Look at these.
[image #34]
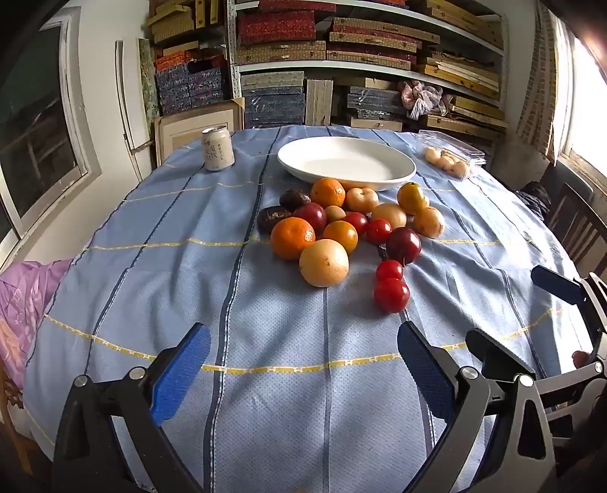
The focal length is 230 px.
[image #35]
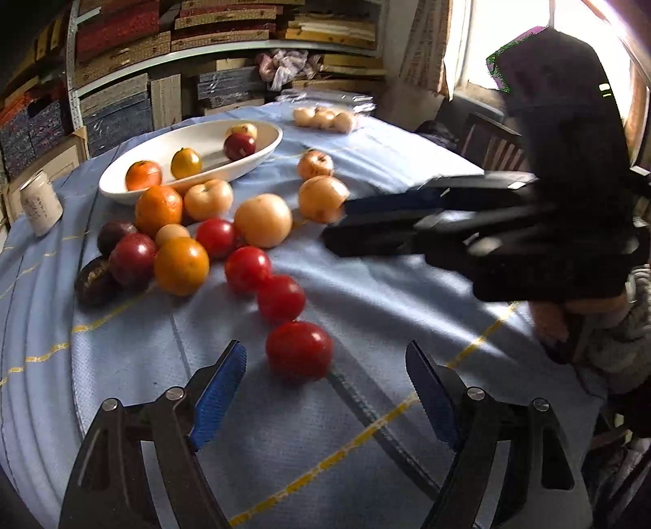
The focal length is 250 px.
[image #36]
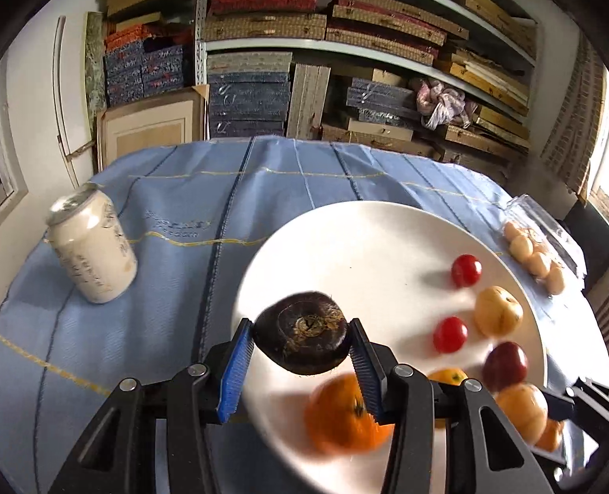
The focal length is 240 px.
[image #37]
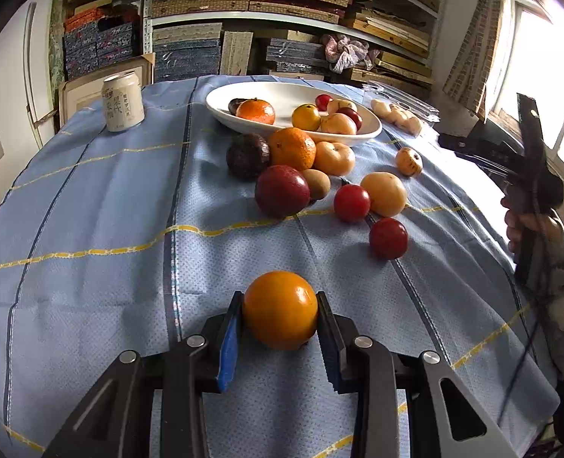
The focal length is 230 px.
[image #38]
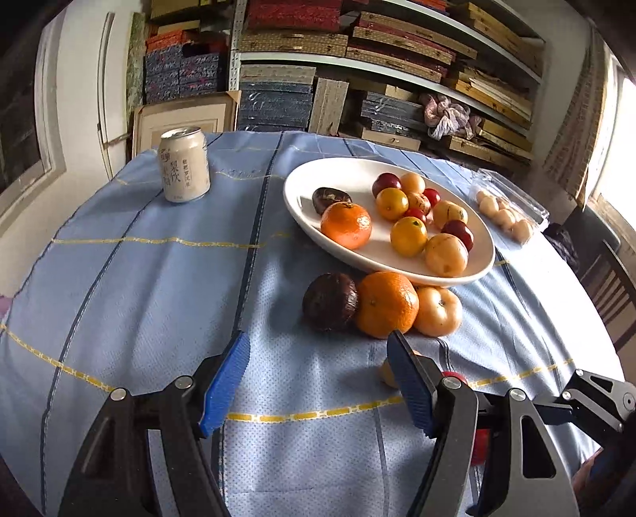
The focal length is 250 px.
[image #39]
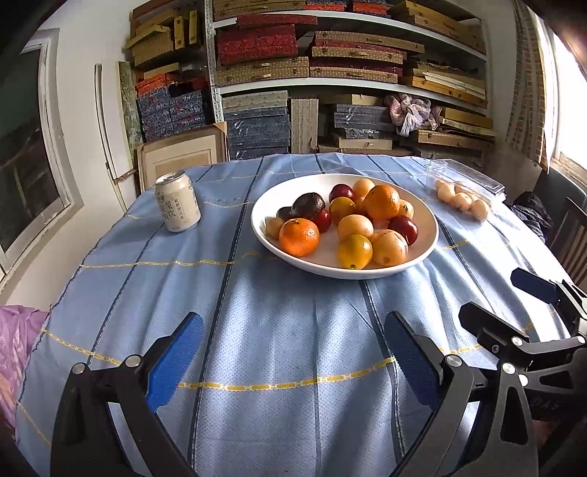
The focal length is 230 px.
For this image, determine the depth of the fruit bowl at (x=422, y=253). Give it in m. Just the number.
0.216

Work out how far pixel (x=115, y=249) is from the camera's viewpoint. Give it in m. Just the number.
0.314

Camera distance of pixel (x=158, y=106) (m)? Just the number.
1.098

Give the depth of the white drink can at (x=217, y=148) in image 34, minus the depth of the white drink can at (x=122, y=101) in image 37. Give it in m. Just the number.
0.172

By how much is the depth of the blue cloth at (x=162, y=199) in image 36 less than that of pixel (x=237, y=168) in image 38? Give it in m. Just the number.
0.085

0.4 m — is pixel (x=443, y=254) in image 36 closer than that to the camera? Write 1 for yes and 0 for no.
1

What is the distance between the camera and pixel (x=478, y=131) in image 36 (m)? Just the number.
0.944

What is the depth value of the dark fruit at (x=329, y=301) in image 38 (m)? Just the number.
0.150

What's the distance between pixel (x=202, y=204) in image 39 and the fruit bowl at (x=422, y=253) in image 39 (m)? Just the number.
0.380

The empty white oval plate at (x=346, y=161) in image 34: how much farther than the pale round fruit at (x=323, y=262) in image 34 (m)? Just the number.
0.244

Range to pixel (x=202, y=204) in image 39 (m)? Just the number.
0.405

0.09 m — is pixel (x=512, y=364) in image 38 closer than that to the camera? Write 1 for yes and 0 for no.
0

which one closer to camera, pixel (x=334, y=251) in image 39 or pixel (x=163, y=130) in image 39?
pixel (x=334, y=251) in image 39

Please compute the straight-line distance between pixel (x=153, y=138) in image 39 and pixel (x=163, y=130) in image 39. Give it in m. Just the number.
0.096

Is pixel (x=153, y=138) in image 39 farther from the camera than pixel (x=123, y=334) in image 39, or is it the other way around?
pixel (x=153, y=138) in image 39

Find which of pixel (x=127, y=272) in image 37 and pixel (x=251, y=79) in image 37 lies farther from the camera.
pixel (x=251, y=79) in image 37

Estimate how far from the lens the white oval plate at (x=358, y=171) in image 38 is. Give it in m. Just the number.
0.340

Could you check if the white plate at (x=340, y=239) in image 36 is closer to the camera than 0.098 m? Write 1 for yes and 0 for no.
0

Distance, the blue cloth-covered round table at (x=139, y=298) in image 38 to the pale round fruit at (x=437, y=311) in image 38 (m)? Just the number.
0.236

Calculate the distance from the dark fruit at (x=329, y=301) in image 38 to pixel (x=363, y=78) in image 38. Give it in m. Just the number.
1.424

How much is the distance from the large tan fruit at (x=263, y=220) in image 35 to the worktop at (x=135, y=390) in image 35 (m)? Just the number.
0.141

